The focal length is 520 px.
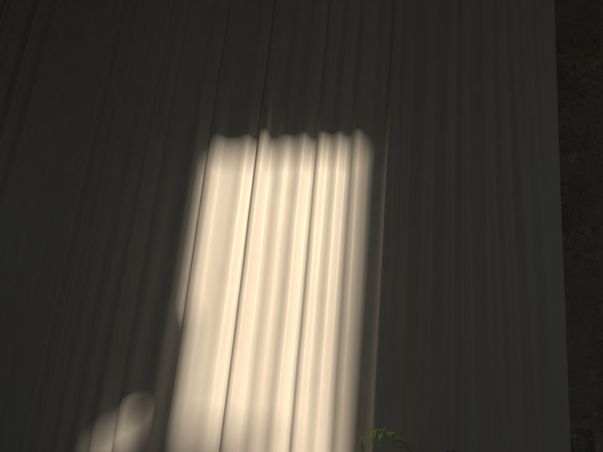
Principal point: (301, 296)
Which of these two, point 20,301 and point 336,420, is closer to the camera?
point 336,420

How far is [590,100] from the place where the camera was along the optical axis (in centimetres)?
513

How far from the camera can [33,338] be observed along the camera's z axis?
5625 mm

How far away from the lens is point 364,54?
5.61 meters

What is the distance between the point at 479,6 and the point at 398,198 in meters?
2.33

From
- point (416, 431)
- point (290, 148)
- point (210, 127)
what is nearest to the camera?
point (416, 431)

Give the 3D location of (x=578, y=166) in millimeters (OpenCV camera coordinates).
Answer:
(2667, -1243, 4981)

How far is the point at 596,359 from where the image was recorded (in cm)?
451

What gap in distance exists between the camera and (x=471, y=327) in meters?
4.67

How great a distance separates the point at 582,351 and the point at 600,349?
143 mm

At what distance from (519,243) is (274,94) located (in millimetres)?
3067

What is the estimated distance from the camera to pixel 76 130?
6.24 metres

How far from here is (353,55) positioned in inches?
225

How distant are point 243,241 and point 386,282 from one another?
62.1 inches

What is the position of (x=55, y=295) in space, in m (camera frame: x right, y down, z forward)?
(-2.67, 0.00, 5.62)

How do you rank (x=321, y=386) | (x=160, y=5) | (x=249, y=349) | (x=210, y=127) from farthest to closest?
(x=160, y=5), (x=210, y=127), (x=249, y=349), (x=321, y=386)

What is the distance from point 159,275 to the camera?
5.49 metres

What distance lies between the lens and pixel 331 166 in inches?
212

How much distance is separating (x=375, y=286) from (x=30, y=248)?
156 inches

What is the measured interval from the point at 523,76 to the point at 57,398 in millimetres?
5773

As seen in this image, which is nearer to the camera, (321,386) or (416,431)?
(416,431)

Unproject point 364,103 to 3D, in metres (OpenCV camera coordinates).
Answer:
(0.67, -2.04, 5.48)
